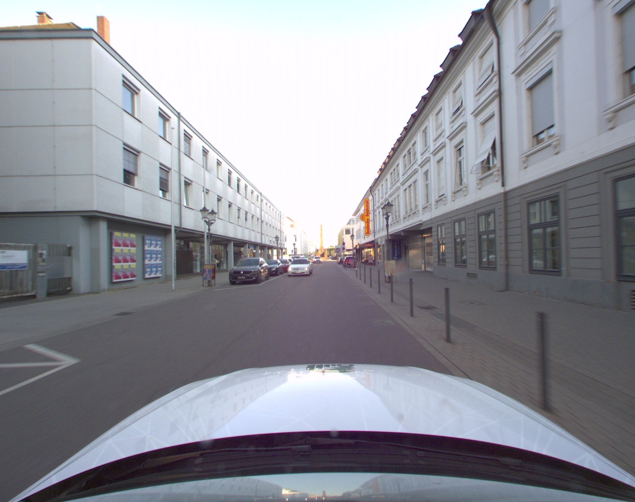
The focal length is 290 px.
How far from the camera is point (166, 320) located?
299 inches

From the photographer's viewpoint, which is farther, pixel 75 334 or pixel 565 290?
pixel 565 290

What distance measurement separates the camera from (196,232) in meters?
23.6

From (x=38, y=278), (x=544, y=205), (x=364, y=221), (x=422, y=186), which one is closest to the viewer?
(x=544, y=205)

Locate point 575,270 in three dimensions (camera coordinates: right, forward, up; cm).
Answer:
(731, 805, -54)

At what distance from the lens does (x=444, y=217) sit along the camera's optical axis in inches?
672

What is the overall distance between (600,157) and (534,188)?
2.42 metres

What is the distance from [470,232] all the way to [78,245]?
18.1 meters

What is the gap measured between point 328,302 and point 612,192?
7900 mm

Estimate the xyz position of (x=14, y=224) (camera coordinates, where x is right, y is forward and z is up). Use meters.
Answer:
(-13.48, 13.55, 1.15)

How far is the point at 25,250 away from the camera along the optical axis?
11394 mm

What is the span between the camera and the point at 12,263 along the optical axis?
10.9m

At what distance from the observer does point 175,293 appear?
13618 millimetres

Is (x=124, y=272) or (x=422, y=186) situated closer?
(x=124, y=272)

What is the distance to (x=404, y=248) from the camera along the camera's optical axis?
1336 inches

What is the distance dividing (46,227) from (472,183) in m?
19.5

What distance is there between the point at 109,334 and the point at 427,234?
23904mm

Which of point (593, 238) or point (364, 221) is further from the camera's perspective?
point (364, 221)

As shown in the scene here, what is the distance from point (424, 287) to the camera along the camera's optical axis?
1310cm

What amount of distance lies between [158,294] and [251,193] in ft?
94.7

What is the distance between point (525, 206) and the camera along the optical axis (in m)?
10.1

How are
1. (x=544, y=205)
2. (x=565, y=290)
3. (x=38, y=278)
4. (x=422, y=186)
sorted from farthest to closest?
(x=422, y=186) → (x=38, y=278) → (x=544, y=205) → (x=565, y=290)

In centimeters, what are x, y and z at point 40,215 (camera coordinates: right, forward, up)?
(-1231, 1345, 157)
